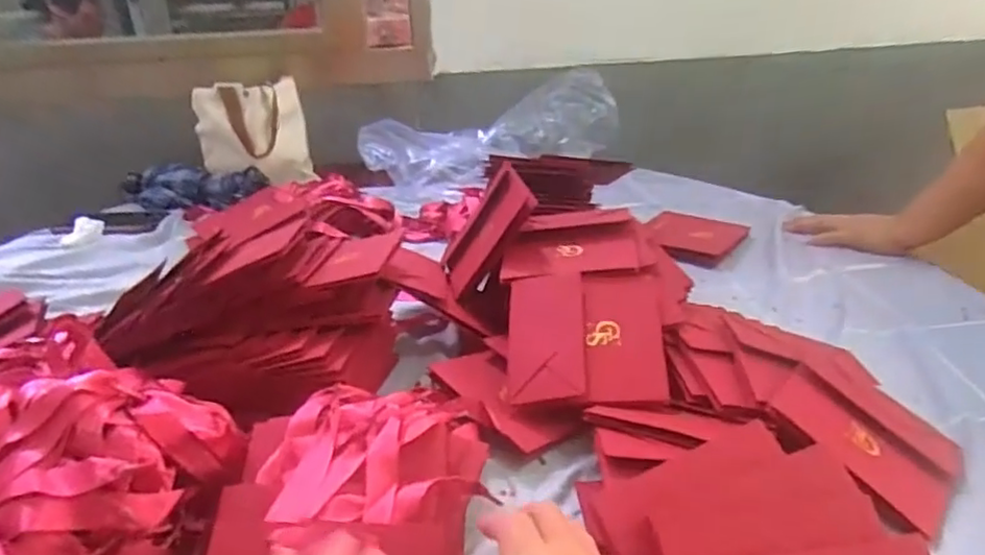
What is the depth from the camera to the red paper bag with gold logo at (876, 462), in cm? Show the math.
Edge pixels: (792, 372), (950, 500)
Actual span across the view ≈ 16.8 cm
Span in the image = √((950 - 792)² + (500 - 372)²) = 203 px
Focal length ≈ 650 px
Depth = focal length × actual span / span in the image = 650 × 16.8 / 203 = 53.8 cm
